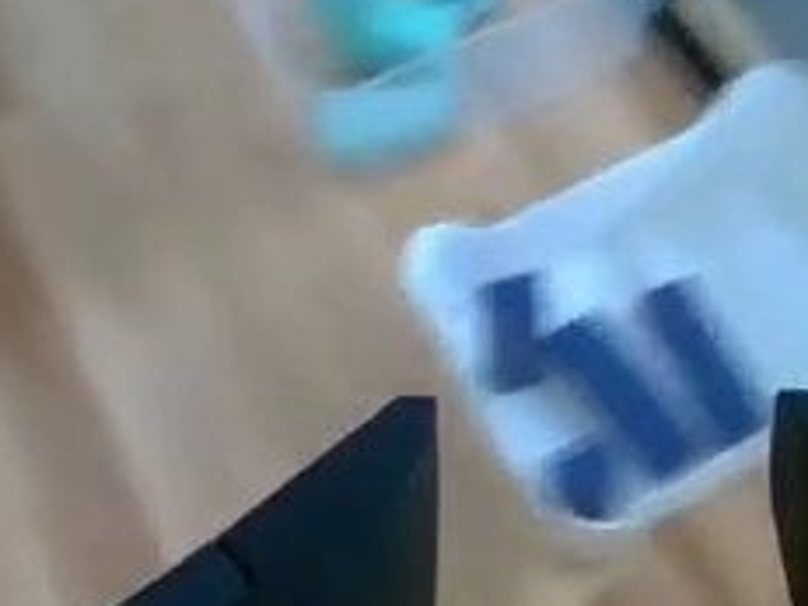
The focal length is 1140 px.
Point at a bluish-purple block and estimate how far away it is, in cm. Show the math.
Position in the image: (725, 397)
Edges: (662, 284), (744, 435)
Span in the image = √((744 − 662)² + (435 − 284)²) = 172 px
Actual span ≈ 7.4 cm
Distance from the camera = focal length × actual span / span in the image = 1140 × 7.4 / 172 = 49.0 cm
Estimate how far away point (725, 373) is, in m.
0.481
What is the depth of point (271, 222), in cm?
53.3
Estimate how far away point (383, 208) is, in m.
0.538
